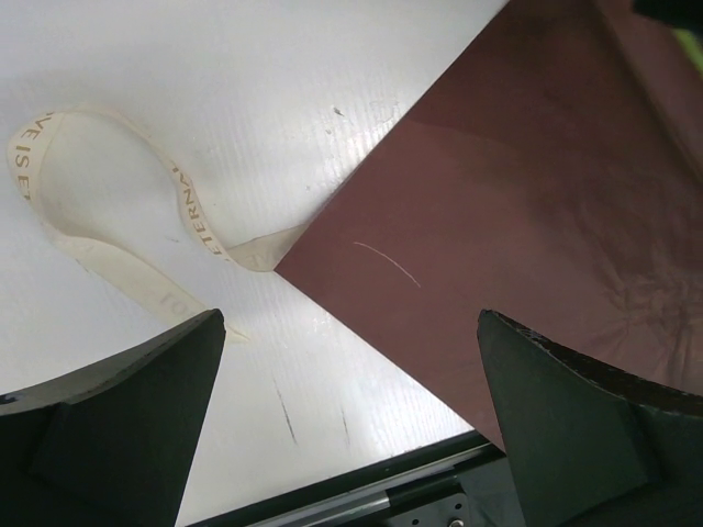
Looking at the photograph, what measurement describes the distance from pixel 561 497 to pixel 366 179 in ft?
0.728

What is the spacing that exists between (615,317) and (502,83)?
8.76 inches

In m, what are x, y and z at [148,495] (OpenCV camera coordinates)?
(-0.046, 0.051, 0.096)

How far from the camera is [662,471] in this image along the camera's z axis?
6.1 cm

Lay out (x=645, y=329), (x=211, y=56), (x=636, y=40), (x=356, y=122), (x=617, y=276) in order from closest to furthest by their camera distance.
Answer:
(x=211, y=56), (x=356, y=122), (x=636, y=40), (x=617, y=276), (x=645, y=329)

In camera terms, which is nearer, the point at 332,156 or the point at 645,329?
the point at 332,156

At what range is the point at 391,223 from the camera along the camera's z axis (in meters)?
0.294

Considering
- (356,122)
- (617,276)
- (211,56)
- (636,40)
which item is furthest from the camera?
(617,276)

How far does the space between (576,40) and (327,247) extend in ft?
0.710

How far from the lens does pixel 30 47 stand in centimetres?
22.1

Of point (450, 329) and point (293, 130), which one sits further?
point (450, 329)

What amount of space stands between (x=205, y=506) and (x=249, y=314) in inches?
6.37

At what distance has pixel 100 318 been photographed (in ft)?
0.882

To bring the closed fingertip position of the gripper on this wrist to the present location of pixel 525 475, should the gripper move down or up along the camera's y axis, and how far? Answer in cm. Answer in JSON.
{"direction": "down", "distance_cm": 3.5}

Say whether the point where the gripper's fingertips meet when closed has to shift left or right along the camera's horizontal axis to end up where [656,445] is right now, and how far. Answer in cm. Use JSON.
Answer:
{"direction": "right", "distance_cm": 4.6}

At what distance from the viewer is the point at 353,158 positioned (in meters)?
0.275

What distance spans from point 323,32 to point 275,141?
68mm

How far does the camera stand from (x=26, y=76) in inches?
8.81

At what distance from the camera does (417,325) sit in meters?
0.322

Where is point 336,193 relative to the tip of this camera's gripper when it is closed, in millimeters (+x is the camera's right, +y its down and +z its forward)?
(-9, -67, 130)

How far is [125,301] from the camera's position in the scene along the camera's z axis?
10.59 inches

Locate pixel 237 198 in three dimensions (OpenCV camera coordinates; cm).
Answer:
(-7.1, -4.5, 26.6)

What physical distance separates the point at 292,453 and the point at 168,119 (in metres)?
0.250

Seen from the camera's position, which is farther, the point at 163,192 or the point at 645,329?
the point at 645,329

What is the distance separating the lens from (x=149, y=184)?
0.828 feet

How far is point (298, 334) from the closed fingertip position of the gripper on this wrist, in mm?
159

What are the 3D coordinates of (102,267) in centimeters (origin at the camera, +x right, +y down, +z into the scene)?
(-15.2, -0.2, 25.9)
